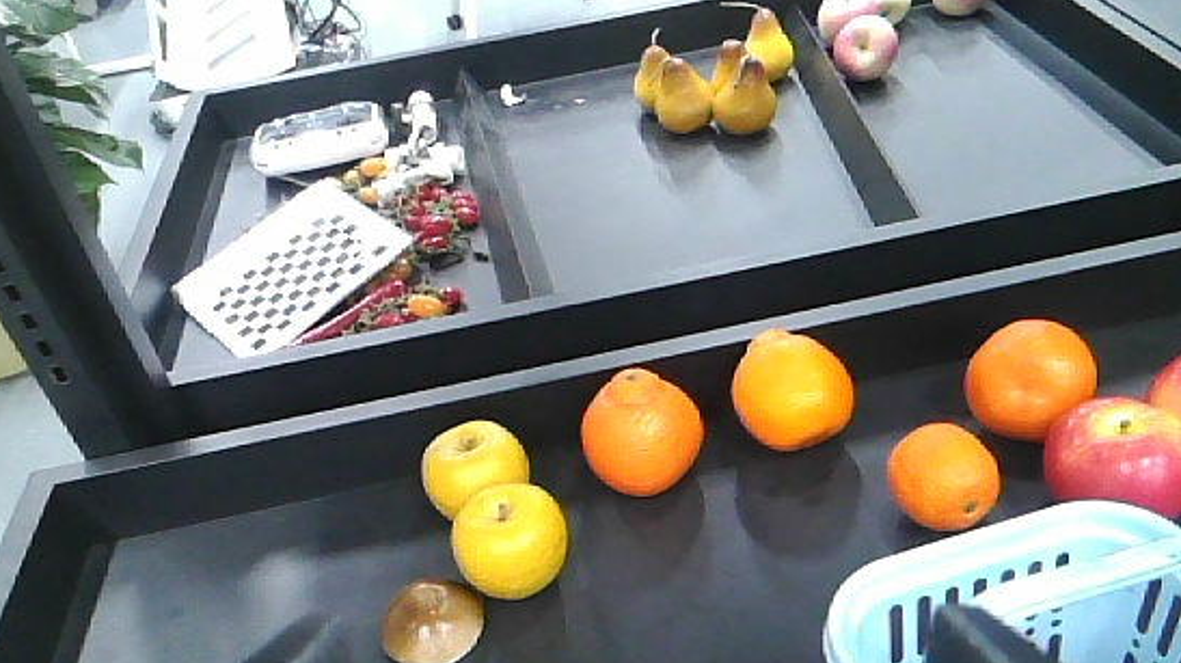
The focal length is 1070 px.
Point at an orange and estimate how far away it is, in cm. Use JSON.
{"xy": [644, 426], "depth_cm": 78.1}
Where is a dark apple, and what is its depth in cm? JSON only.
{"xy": [1119, 448], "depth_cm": 68.9}
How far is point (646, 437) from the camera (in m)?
0.780
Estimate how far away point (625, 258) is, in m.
1.105
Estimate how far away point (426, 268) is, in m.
1.134
